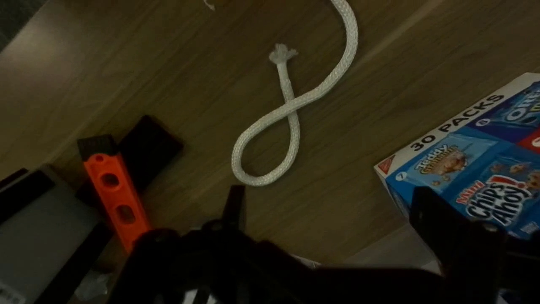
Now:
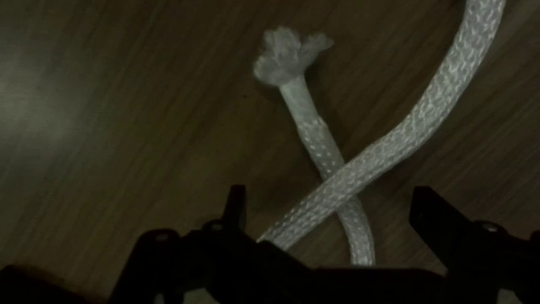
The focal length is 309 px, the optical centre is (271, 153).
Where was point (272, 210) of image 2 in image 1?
[262, 114]
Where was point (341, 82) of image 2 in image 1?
[300, 68]
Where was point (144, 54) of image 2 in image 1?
[228, 40]
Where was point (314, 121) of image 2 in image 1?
[286, 80]
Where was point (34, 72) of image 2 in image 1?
[184, 37]
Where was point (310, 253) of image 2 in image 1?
[274, 137]
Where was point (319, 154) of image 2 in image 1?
[285, 93]
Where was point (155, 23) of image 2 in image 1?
[236, 29]
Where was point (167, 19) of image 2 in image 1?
[241, 29]
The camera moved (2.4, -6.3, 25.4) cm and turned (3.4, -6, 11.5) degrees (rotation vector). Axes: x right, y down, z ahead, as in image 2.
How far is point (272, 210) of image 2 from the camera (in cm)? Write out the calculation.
Same point in image 1: (262, 114)
Lens distortion: small
Without the rotation = (262, 114) rotated by (-3.4, 6, -11.5) degrees = (288, 132)
Parallax in y = 132 - 210 = -78 px
Pixels from centre = 132 - 153 = -21 px
Depth = (focal length * move down - pixels from centre * move ahead) / parallax = (309 * (-6.3) - (-21) * 25.4) / (-78) = (-1946.7 - (-533.4)) / (-78) = -1413.3 / (-78) = 18.1 cm
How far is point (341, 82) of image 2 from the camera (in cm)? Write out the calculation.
Same point in image 1: (300, 68)
Lens distortion: small
Without the rotation = (300, 68) rotated by (-3.4, 6, -11.5) degrees = (316, 79)
Parallax in x = 316 - 341 = -25 px
Pixels from centre = 316 - 271 = 45 px
Depth = (focal length * move right - pixels from centre * move ahead) / parallax = (309 * 2.4 - 45 * 25.4) / (-25) = (741.6 - 1143) / (-25) = -401.4 / (-25) = 16.1 cm
